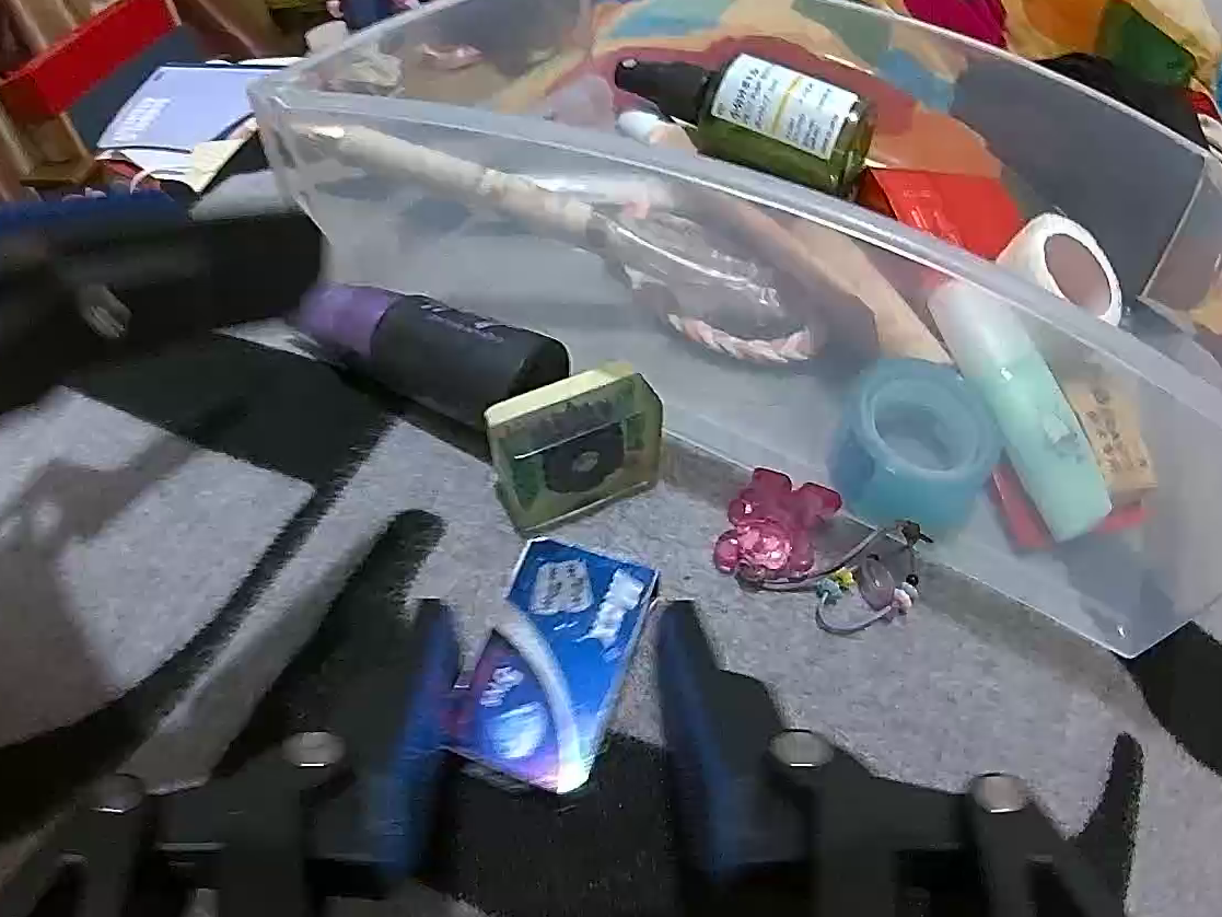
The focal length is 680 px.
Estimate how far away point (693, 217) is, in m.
0.106
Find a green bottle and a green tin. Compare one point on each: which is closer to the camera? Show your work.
Green bottle: pixel (782, 118), depth ≈ 18.3 cm
Green tin: pixel (580, 441), depth ≈ 13.8 cm
Compare the depths: 13.8 < 18.3
Closer: green tin
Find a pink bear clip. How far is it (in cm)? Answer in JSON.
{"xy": [777, 523], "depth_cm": 13.7}
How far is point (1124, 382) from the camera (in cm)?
7.3
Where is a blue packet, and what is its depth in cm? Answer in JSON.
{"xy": [563, 660], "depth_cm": 11.9}
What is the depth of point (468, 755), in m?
0.110
